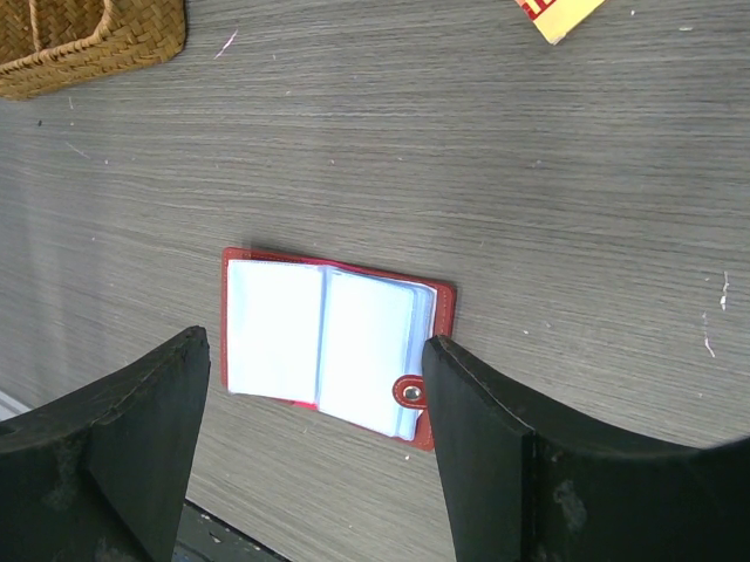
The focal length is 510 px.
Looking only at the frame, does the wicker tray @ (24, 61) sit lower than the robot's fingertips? no
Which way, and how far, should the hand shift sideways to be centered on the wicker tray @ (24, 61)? left 21.8 cm
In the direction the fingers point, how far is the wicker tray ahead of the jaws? approx. 27.5 cm
